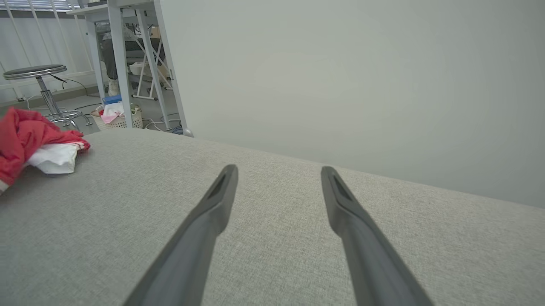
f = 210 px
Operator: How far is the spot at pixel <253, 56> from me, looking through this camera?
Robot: 55.3 cm
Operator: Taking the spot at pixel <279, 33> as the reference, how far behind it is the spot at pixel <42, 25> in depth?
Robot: 158.4 cm
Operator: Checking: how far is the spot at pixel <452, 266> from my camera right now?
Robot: 17.6 cm
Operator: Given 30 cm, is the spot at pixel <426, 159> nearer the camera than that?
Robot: Nope
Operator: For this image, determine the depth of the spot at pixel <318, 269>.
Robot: 17.4 cm
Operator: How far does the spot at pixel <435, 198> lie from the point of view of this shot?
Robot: 27.2 cm
